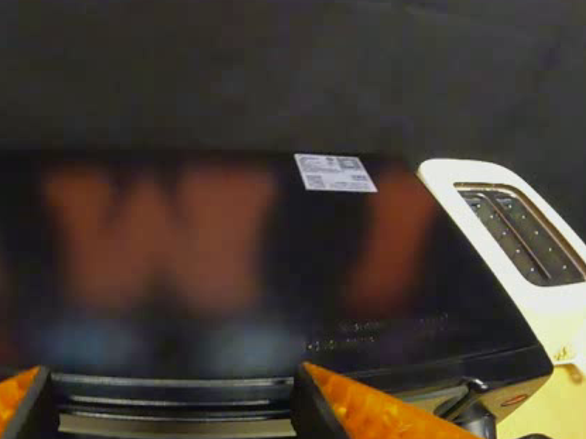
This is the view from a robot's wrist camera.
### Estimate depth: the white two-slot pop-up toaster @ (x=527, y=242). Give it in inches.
Roughly 12.7 in.

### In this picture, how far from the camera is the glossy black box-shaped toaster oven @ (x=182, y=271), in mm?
Roughly 187 mm from the viewpoint.

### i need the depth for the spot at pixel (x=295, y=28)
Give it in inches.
Roughly 20.5 in.

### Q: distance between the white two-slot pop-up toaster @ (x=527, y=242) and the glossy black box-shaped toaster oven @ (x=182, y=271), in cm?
Around 26.6 cm, point to point.

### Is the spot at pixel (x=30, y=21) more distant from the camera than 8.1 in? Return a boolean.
true

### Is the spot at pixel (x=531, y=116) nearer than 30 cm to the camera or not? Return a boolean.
false

